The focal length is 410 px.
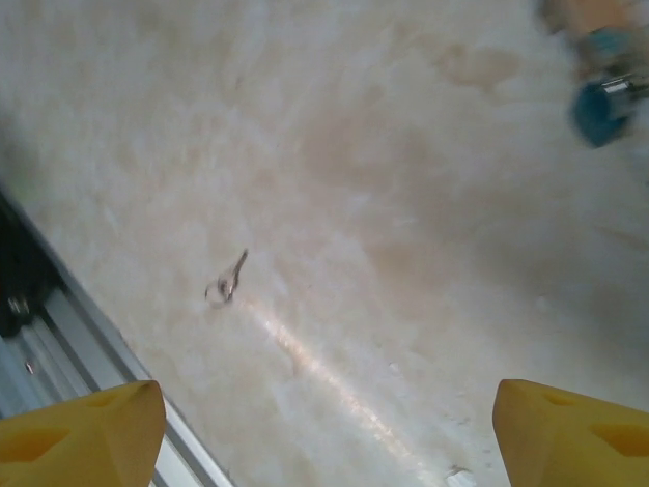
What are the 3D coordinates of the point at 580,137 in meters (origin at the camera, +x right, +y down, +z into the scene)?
(0.125, -0.052, 0.197)

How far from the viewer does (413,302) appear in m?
0.218

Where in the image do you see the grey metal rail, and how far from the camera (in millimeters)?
[57, 345], 314 millimeters

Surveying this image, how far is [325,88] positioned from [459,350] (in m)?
0.173

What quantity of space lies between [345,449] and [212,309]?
11.8cm

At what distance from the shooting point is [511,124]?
210 millimetres

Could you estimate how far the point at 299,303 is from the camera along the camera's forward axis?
0.243m

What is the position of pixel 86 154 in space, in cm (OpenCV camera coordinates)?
(-19.3, -7.2, 32.9)

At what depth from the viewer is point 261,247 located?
0.257m

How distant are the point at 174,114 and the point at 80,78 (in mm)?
117

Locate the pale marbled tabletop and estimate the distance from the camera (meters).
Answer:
(410, 201), 0.225 meters

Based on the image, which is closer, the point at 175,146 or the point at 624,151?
the point at 624,151

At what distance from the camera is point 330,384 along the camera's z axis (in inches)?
9.02

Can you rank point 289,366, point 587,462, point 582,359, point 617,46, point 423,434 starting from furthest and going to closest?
point 289,366
point 423,434
point 582,359
point 617,46
point 587,462

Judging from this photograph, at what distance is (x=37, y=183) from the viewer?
34.8cm

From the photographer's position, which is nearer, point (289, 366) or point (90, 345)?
point (289, 366)

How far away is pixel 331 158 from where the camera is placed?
0.247 meters

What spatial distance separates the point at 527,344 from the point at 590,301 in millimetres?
35

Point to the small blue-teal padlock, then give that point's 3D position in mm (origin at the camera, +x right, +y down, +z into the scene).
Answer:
(601,96), at (118, -62, 171)

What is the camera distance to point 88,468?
0.216 ft
